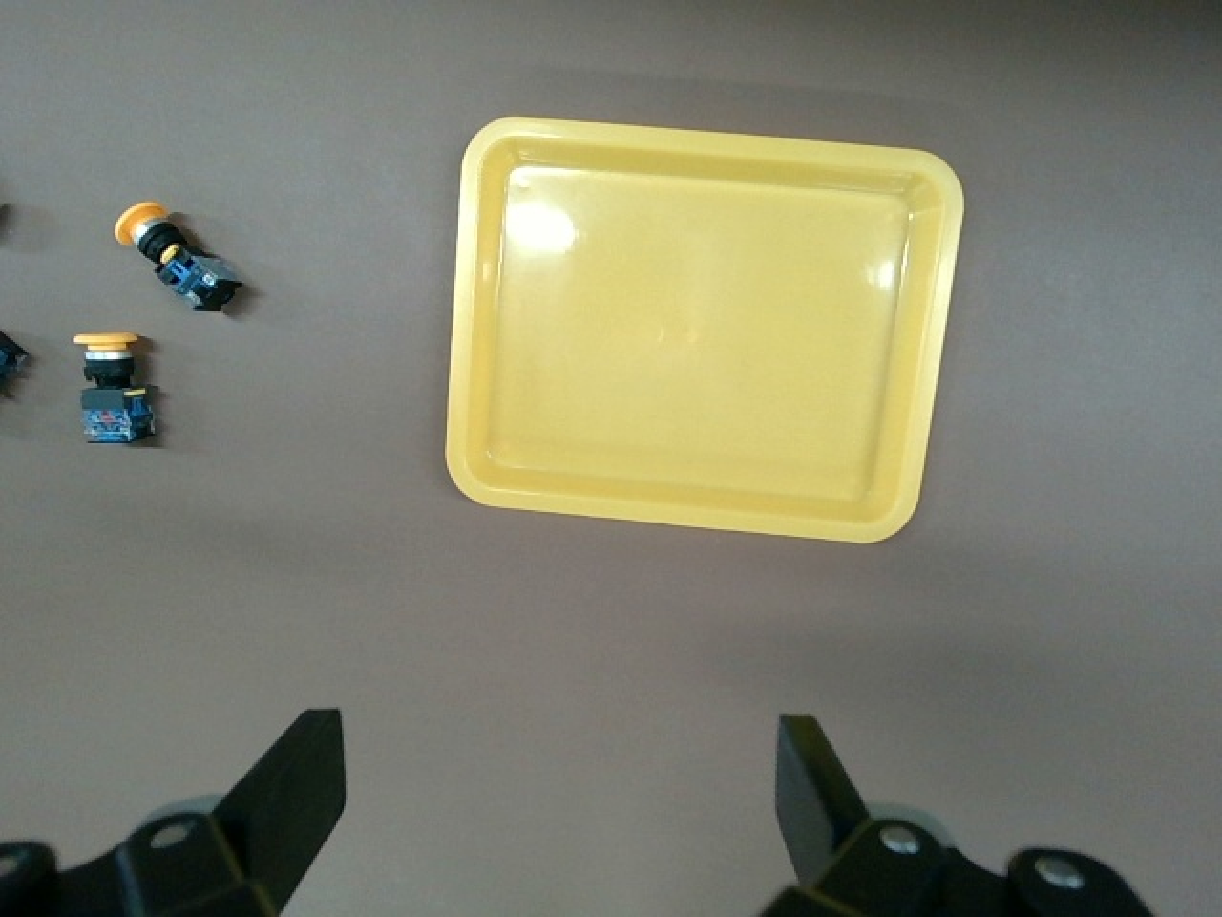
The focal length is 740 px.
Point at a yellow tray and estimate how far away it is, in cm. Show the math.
Position in the image: (703, 325)
Edge pixels: (453, 308), (942, 351)
Apparent span = sqrt((942 - 453)^2 + (351 - 308)^2) = 491 px
Actual span ≈ 33.6 cm
Depth = focal length * actual span / apparent span = 740 * 33.6 / 491 = 50.6 cm
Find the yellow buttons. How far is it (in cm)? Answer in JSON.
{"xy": [109, 388], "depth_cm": 53.5}
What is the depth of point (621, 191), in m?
0.518
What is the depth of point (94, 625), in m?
0.596
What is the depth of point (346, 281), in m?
0.541
